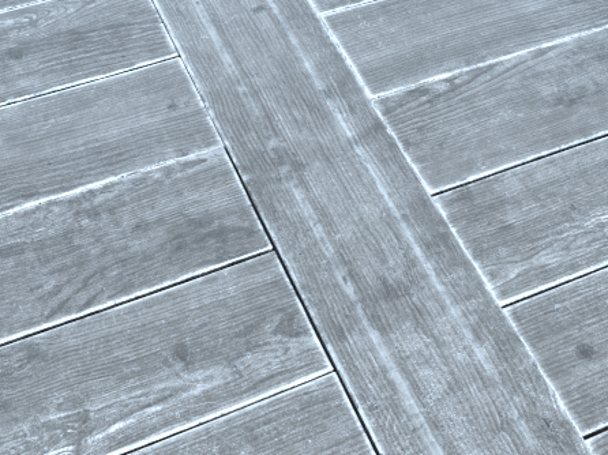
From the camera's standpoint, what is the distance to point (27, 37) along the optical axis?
1.63 m

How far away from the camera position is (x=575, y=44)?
5.45 feet

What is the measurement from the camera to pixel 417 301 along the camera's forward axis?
140cm

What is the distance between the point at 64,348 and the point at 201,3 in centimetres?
56

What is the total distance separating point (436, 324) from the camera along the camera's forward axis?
4.54ft

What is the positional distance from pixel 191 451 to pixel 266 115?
1.52 feet

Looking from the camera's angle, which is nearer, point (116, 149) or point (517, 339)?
point (517, 339)

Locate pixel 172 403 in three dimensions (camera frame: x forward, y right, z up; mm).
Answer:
(1324, -140, -185)

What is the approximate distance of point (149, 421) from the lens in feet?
4.30

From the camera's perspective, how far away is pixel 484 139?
5.09ft

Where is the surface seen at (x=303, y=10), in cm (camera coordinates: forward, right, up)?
(168, 0, 31)

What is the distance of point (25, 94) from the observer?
1.57 meters

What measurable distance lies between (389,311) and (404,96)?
337mm

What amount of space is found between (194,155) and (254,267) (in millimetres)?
184

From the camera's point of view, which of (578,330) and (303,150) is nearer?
(578,330)

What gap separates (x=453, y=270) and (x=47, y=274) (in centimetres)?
47

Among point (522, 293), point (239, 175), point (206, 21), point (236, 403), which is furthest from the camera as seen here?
point (206, 21)

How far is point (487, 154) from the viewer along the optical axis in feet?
5.04

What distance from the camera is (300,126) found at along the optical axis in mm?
1548

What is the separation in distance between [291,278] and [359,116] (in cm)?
26

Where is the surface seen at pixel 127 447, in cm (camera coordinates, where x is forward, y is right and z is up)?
(129, -18, -22)

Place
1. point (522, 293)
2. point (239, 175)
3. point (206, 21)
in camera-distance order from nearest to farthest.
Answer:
point (522, 293)
point (239, 175)
point (206, 21)

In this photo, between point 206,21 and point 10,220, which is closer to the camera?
point 10,220
